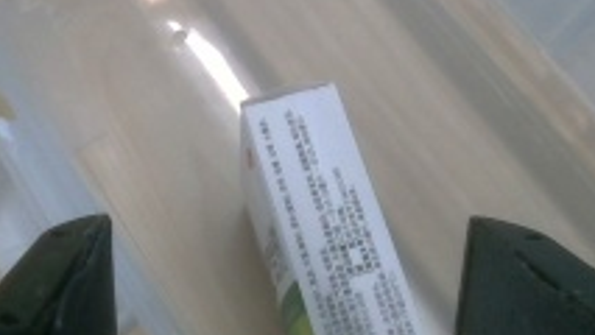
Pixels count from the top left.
Comparing the spot at pixel 20,152 with the spot at pixel 532,76, the nearer to the camera is the spot at pixel 20,152.
Of the spot at pixel 43,99 and the spot at pixel 322,277, the one with the larger depth is the spot at pixel 43,99.
The picture puts the spot at pixel 129,6 at a depth of two hundred eighty-six millimetres.
The distance from the camera to the spot at pixel 129,60 is two hundred seventy-seven millimetres.
The spot at pixel 241,288 lies at roughly two hundred forty-six millimetres from the camera.
